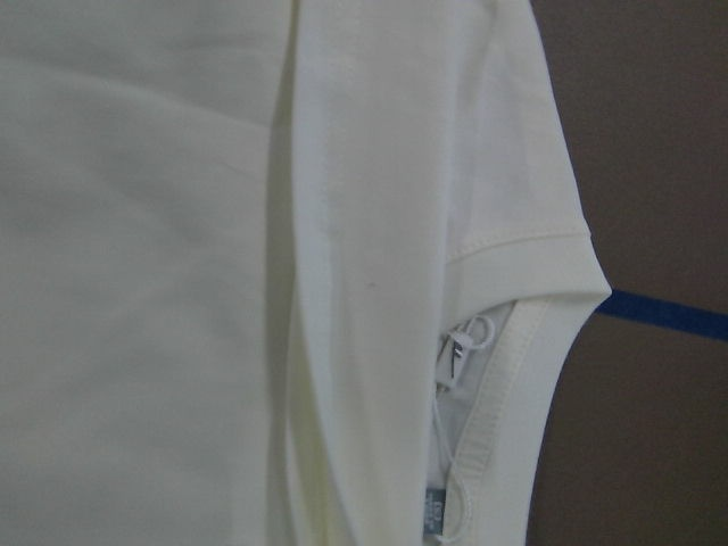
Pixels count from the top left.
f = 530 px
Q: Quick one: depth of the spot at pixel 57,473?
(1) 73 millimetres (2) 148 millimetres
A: (2)
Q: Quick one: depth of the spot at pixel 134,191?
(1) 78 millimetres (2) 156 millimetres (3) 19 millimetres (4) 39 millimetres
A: (2)
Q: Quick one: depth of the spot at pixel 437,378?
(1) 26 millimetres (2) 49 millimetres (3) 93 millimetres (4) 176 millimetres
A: (4)
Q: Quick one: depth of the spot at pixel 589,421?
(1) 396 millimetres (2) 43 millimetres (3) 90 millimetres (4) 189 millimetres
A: (4)
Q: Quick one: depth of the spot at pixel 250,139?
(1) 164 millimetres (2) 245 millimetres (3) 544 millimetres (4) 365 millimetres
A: (1)
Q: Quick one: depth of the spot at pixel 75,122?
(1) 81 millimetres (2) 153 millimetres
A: (2)
